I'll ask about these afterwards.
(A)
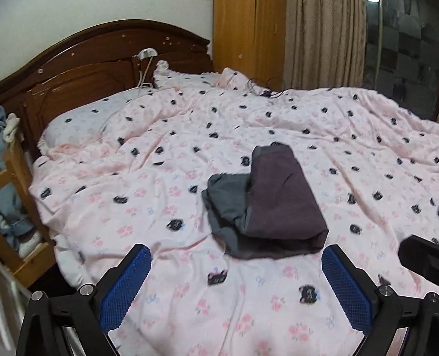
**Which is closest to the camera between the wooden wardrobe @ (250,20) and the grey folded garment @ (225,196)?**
The grey folded garment.

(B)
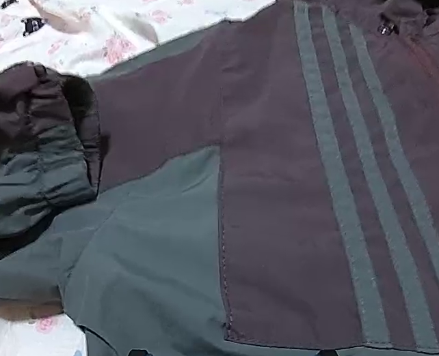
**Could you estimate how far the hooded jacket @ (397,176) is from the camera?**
Approx. 7.1 inches.

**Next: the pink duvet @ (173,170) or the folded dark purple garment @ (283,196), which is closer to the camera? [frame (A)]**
The folded dark purple garment.

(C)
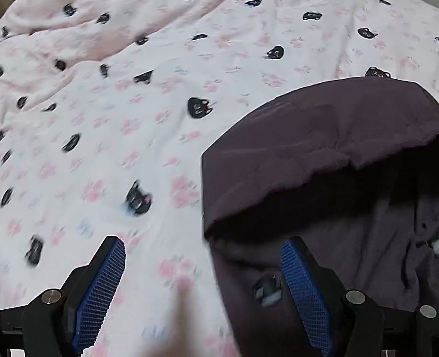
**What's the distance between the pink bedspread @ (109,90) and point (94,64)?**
Approx. 4.7 inches.

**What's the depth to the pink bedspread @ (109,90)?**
Approx. 14.7 inches.

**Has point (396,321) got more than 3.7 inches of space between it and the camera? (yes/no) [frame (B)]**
Yes.

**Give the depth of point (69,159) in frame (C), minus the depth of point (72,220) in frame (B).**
5.3 inches.

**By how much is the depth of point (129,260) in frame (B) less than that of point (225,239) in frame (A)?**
6.0 inches.

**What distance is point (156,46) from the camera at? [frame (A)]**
Approx. 45.0 inches.

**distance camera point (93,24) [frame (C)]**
Approx. 17.2 inches.

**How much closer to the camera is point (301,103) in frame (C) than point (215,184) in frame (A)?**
9.1 inches.

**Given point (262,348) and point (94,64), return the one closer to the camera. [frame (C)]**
Point (262,348).

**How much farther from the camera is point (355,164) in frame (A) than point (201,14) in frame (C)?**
3.7 inches.

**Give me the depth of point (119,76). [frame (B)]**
Approx. 9.8 inches.

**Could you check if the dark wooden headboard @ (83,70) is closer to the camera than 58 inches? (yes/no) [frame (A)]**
Yes.

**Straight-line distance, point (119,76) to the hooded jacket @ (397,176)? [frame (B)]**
Approx. 6.6 inches.

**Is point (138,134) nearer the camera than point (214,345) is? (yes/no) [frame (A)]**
No.

